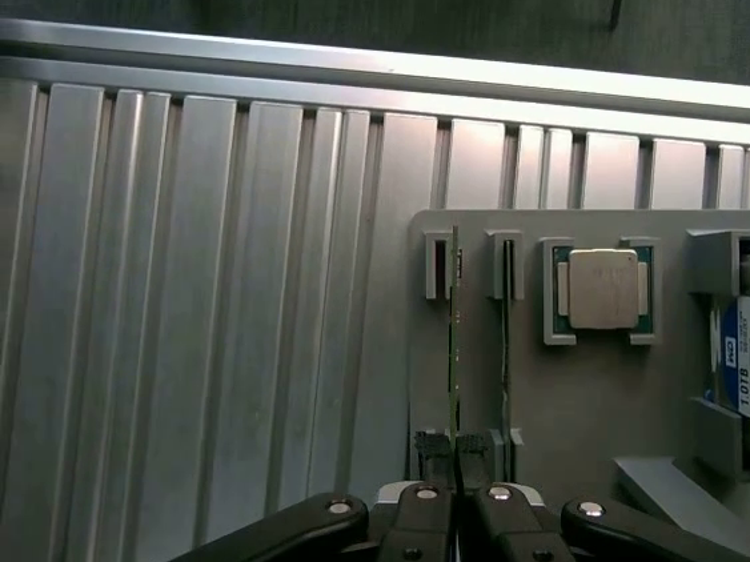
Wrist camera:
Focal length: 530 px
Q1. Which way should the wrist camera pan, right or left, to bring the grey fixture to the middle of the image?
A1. right

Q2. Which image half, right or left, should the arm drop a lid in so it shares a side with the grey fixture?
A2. right

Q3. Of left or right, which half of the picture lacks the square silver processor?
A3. left

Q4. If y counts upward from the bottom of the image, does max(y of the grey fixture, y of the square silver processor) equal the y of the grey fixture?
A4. no

